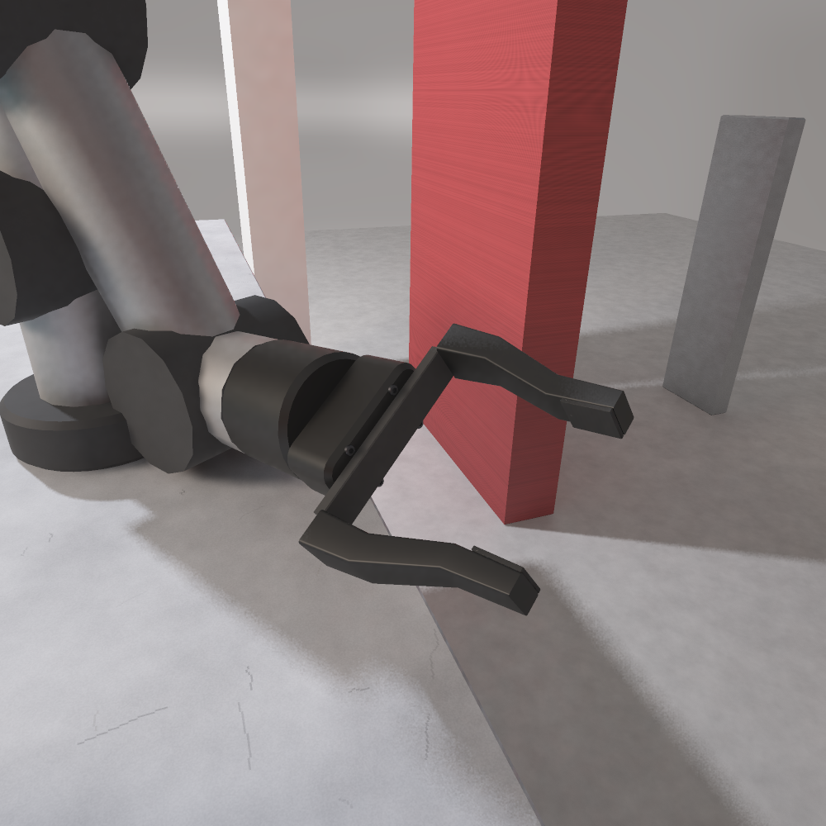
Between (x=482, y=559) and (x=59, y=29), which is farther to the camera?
(x=59, y=29)

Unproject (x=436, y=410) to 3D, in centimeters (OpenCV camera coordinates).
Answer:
(6.7, -0.6, 178.1)

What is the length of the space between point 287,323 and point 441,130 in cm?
126.0

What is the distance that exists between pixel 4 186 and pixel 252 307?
0.138 meters

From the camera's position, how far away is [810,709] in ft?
3.391

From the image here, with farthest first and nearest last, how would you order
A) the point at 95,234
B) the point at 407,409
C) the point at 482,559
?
the point at 95,234, the point at 407,409, the point at 482,559

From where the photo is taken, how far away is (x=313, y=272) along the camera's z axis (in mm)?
3522

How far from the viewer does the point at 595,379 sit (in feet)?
7.343

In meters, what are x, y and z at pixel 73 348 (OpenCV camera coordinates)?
(-0.201, -0.038, 0.371)

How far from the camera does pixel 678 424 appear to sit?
6.349 feet

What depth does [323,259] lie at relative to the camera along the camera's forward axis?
3.790 m

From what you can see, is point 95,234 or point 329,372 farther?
point 95,234

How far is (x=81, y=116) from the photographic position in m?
0.309

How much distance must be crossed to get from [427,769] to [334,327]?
8.347ft

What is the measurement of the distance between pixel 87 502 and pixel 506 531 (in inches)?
46.52

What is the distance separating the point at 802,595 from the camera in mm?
1275

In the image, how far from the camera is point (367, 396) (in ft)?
0.916

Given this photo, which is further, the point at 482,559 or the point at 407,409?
the point at 407,409

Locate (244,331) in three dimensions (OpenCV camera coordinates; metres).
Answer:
(-0.099, -0.048, 0.368)

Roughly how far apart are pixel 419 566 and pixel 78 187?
0.260 m

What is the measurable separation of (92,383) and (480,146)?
1125 millimetres

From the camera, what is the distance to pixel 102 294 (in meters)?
0.353

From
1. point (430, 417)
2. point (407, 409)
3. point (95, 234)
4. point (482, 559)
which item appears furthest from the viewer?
point (430, 417)
